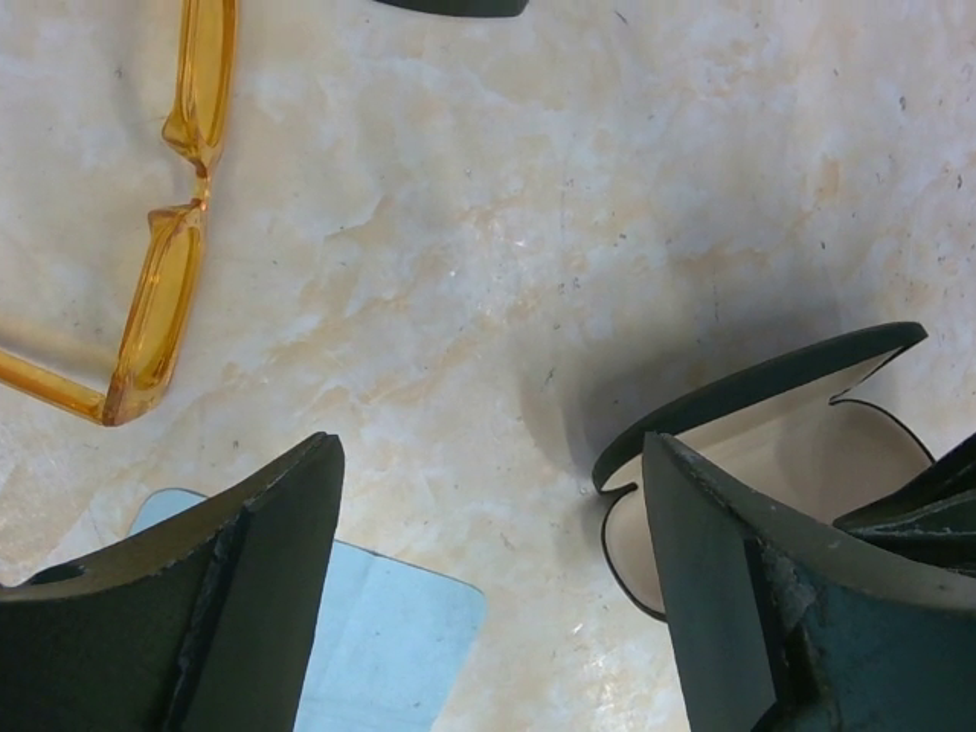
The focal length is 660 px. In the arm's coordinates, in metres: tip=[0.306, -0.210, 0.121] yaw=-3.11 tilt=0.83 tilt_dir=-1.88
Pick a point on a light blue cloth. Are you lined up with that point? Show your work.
Light blue cloth: pixel (401, 616)
Where the gripper would land, going straight down: (393, 391)
Offset right in the image ≈ 0.003 m
Offset up in the image ≈ -0.091 m
Image right, in the arm's axes = (cos(yaw), sin(yaw)) = (cos(-3.11), sin(-3.11)) = (-1.000, -0.032)
Image up, in the arm's axes = (-sin(yaw), cos(yaw)) = (0.032, -1.000)
Move = offset right * image right + offset up * image up = 0.003 * (-1.000, -0.032) + (-0.091) * (0.032, -1.000) = (-0.006, 0.091) m
Target = tip + move = (0.306, -0.210) + (-0.006, 0.091) = (0.300, -0.119) m
Distance to move = sqrt((-0.006)^2 + 0.091^2) = 0.091 m
Lined up (within 0.02 m)? 0.091 >= 0.02, so no
